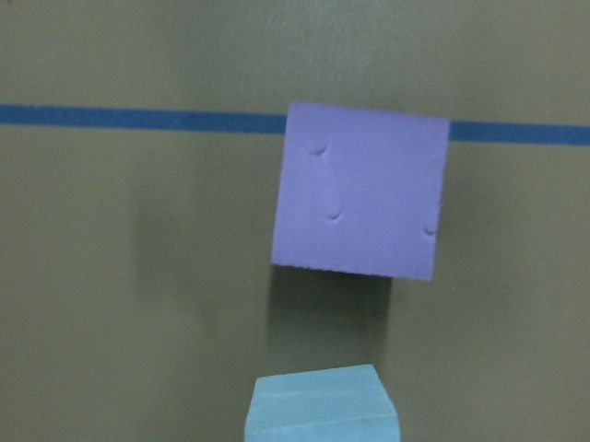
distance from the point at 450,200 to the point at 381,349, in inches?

3.2

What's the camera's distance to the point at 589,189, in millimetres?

212

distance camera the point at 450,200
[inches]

8.3

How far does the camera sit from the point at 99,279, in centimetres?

20.8

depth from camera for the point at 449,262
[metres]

0.211

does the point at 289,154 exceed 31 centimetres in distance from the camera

no

